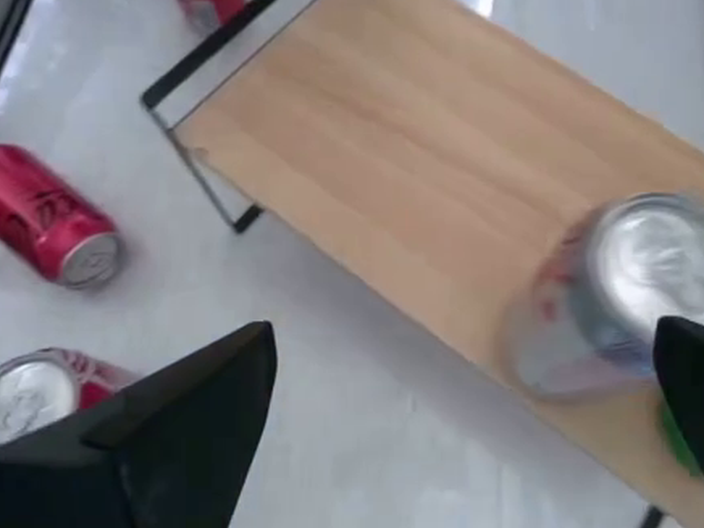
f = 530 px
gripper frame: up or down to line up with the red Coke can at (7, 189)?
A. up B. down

B

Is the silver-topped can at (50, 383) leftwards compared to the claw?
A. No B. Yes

B

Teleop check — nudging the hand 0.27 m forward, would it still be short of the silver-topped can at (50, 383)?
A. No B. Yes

A

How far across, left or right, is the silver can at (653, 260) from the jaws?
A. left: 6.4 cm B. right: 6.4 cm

B

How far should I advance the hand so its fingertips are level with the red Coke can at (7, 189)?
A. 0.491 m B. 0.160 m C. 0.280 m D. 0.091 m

C

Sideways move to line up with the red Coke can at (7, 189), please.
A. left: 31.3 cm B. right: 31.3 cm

A

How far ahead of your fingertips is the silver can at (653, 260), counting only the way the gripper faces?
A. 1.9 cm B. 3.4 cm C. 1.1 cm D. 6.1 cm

D

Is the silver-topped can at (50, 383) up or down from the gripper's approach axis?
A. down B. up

A

